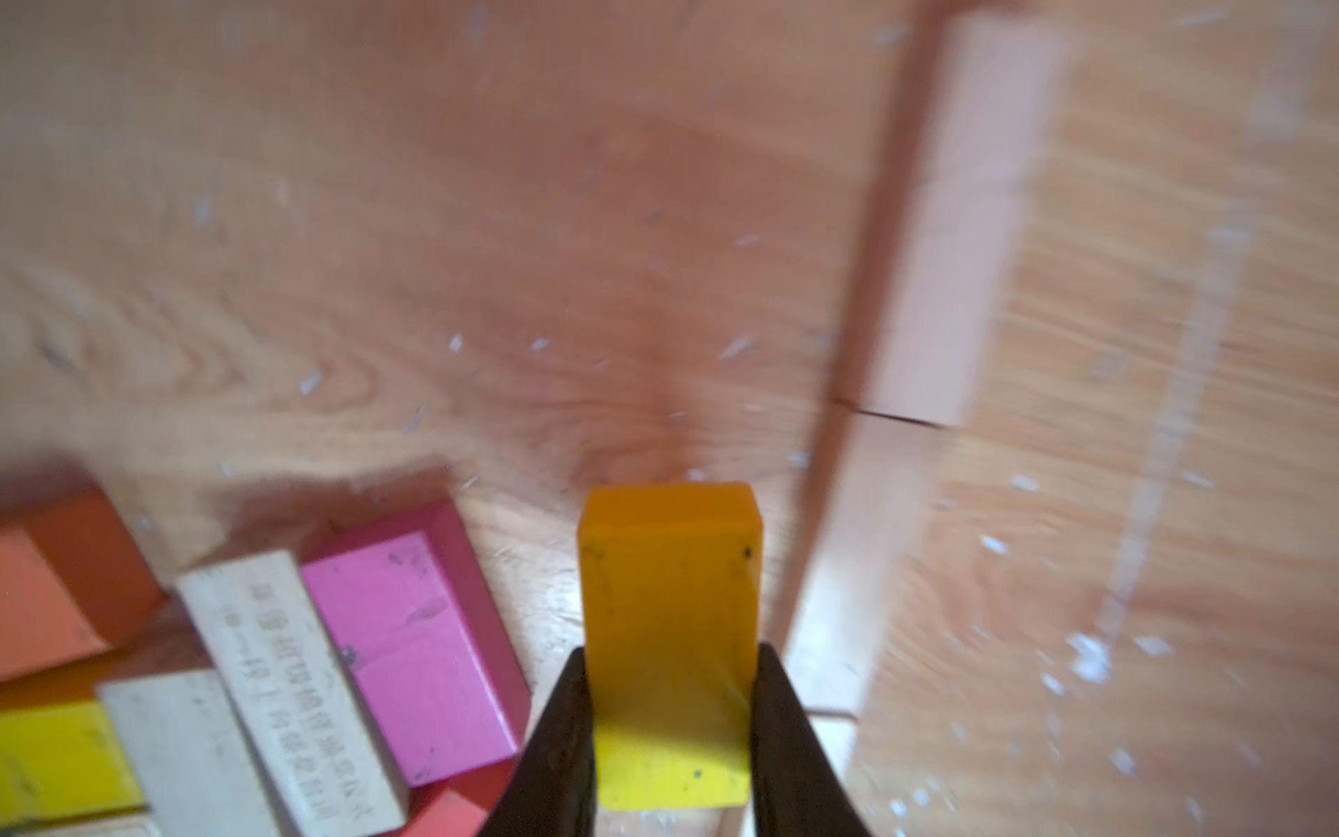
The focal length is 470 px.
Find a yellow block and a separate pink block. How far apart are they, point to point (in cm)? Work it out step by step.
Yellow block: at (667, 542), depth ≈ 7.3 cm
Separate pink block: at (397, 588), depth ≈ 10.4 cm
Offset in the image plane ≈ 6.3 cm
Depth offset = 10.4 − 7.3 = 3.1 cm
Straight-line distance = √(offset in the image plane² + depth offset²) = √(6.3² + 3.1²) = 7.0 cm
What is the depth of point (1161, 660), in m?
0.149
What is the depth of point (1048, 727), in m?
0.151
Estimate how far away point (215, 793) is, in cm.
11.1
